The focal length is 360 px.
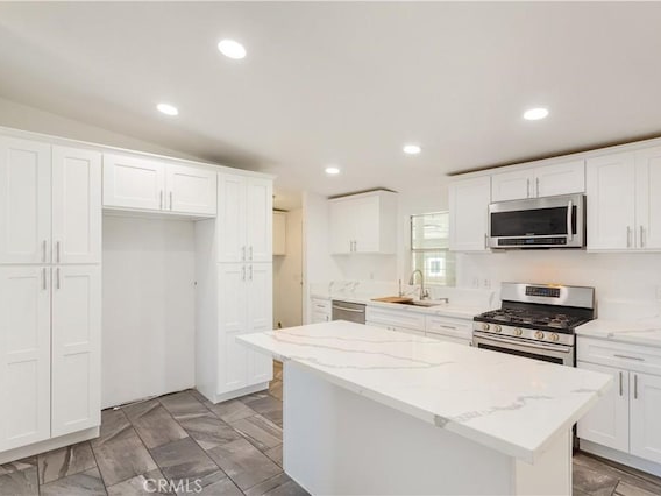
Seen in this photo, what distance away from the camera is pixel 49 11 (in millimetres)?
1984

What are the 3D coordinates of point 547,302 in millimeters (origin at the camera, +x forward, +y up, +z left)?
(3112, -487, -1954)

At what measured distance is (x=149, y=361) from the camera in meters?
3.78

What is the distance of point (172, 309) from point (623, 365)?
4021mm

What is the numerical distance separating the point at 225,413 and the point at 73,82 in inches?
117

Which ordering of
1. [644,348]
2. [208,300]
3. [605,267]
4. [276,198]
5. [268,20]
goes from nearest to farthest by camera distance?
[268,20]
[644,348]
[605,267]
[208,300]
[276,198]

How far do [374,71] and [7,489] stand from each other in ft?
11.3

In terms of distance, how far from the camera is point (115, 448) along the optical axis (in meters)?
2.81

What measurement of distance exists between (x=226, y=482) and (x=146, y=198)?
92.2 inches

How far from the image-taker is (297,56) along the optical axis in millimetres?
2062

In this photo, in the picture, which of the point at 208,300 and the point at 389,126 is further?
the point at 208,300

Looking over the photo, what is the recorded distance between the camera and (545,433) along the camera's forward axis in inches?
39.4

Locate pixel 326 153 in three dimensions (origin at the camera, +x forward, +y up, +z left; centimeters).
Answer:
(356, 94, 3)

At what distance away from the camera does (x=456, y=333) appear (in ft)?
10.8

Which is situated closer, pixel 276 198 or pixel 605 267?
pixel 605 267

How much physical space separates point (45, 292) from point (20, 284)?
16 cm

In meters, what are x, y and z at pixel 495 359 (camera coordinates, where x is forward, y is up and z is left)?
(1.77, -0.56, -0.84)

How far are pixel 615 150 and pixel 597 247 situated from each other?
74 cm

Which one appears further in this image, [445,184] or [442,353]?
[445,184]

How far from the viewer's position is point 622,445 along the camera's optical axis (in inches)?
91.5

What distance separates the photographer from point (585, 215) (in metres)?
2.75

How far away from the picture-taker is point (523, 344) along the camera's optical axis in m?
2.77

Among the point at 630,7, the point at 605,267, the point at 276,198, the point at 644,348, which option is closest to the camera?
the point at 630,7
